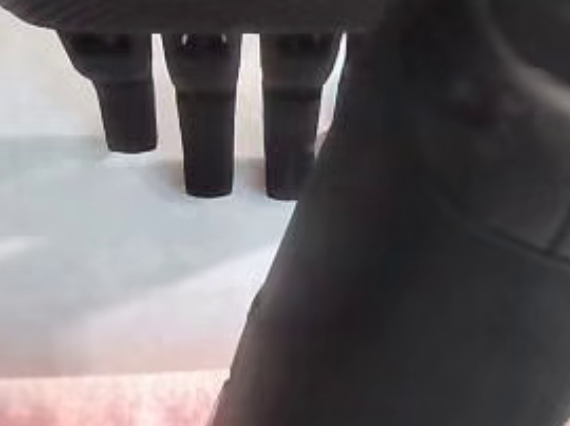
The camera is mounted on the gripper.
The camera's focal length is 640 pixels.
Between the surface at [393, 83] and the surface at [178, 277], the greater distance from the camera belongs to the surface at [178, 277].
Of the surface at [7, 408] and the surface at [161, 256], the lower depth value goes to the surface at [7, 408].
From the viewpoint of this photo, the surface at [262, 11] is 7.2 cm away.
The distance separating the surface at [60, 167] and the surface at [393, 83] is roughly 16.8 cm.
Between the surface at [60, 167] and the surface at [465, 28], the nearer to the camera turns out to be the surface at [465, 28].
